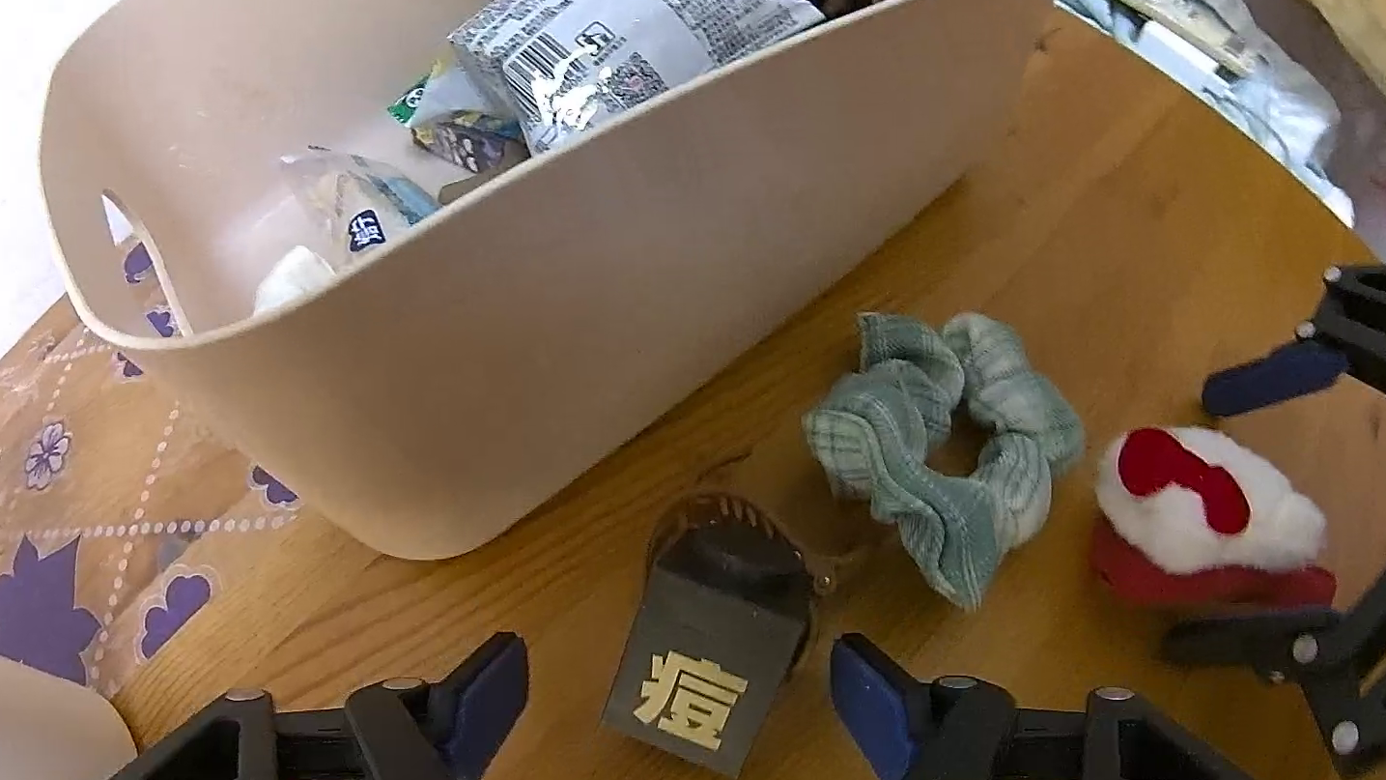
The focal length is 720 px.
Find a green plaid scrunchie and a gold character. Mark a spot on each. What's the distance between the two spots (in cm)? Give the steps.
Green plaid scrunchie: at (949, 441), depth ≈ 20.3 cm
Gold character: at (696, 680), depth ≈ 14.2 cm
Gap across the image ≈ 9.3 cm
Depth gap = 20.3 - 14.2 = 6.1 cm
Total distance = √(gap across the image² + depth gap²) = √(9.3² + 6.1²) = 11.1 cm
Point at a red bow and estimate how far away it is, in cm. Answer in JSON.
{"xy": [1216, 510], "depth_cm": 14.4}
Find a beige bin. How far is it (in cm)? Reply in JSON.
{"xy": [585, 248], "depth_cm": 10.8}
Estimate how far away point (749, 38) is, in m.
0.177
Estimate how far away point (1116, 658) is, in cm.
17.9
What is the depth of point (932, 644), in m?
0.182
